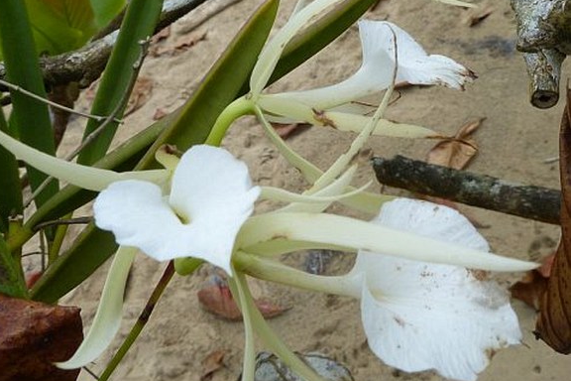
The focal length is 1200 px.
For a two-finger grasp, how wide is the tree branch at (469, 188)? Answer: around 1.3 centimeters
Before I go further, how long is the small dried leaf fragment at (227, 304)? Answer: around 5.9 centimeters
Please tell me whether the orchid flower cluster or the small dried leaf fragment at (227, 304) is farther from the camera. Answer: the small dried leaf fragment
From this vantage point, how far off is the tree branch at (469, 188)? Answer: around 50.9 centimeters
